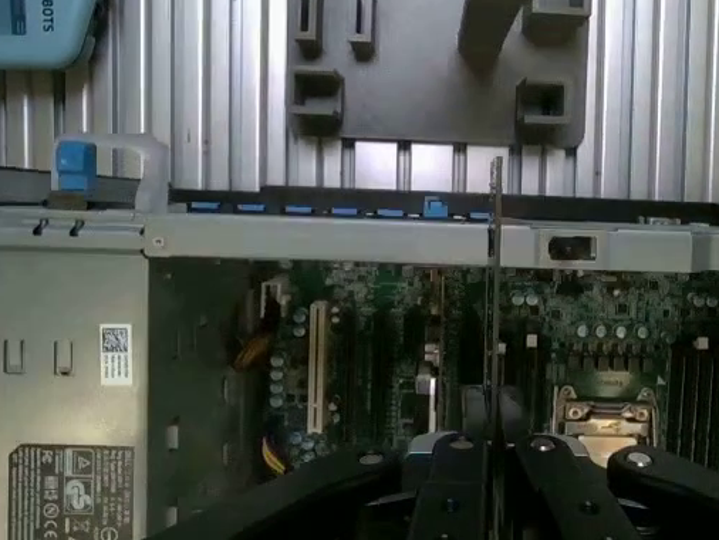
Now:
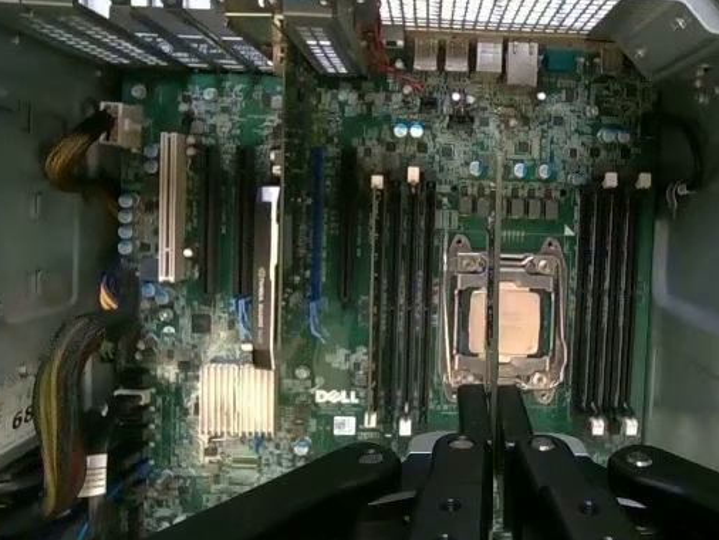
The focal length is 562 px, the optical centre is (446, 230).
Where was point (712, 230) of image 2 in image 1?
out of view
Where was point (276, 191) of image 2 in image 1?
[434, 380]
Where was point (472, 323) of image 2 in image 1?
hidden
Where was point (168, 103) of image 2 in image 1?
[311, 271]
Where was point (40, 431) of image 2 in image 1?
out of view
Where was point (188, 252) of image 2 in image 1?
[333, 406]
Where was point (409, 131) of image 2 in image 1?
[526, 300]
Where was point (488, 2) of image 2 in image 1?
hidden
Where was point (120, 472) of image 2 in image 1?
out of view
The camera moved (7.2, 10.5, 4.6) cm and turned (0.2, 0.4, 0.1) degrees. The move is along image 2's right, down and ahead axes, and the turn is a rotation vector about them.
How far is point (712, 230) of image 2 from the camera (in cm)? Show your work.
Same point in image 1: out of view, so can't triangulate
Depth by eye ~ 27.9 cm
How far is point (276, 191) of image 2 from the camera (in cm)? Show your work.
Same point in image 1: (434, 380)
Lens distortion: small
With the camera's turn undone = (434, 380) rotated by (-0.2, -0.4, -0.1) degrees = (430, 382)
Shift in y = 382 - 191 = 191 px
Pixels from centre = 382 - 230 = 152 px
Depth = (focal length * move down - pixels from centre * move ahead) / shift = (562 * 10.5 - 152 * 4.6) / 191 = (5901 - 699.2) / 191 = 5201.8 / 191 = 27.2 cm
